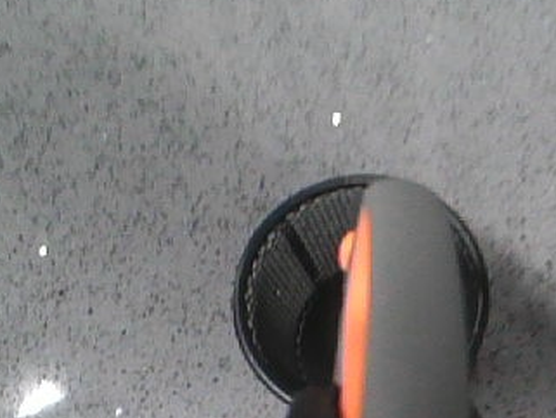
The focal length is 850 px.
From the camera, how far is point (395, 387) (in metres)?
0.079

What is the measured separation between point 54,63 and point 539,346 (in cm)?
28.4

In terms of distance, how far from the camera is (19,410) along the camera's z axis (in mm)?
396

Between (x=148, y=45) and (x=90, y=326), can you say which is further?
(x=148, y=45)

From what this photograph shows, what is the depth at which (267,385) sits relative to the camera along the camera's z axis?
283 mm

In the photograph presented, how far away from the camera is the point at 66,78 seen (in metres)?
0.456

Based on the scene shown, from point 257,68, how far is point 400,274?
360 millimetres

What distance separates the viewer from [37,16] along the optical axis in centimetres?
47.4

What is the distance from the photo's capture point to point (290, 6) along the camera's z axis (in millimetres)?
448

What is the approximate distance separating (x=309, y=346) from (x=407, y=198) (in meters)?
0.287

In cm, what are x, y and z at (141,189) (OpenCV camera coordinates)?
(-6.6, -0.9, 42.5)

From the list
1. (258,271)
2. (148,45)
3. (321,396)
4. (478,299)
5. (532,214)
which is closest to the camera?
(321,396)

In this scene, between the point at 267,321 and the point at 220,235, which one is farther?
the point at 220,235

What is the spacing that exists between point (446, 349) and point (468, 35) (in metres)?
0.364

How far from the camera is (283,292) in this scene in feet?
1.114

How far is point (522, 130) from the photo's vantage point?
0.398 metres

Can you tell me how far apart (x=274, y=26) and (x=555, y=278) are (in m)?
0.193

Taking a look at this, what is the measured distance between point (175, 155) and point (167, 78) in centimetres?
4.4

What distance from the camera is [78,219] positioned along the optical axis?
0.426 metres

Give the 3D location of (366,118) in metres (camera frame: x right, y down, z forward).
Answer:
(0.043, -0.044, 0.416)

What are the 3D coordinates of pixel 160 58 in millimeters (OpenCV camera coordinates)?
(-60, -78, 451)

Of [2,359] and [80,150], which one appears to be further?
[80,150]

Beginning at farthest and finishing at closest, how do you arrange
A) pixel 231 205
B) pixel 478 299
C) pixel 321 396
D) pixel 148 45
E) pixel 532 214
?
pixel 148 45 > pixel 231 205 > pixel 532 214 > pixel 478 299 > pixel 321 396
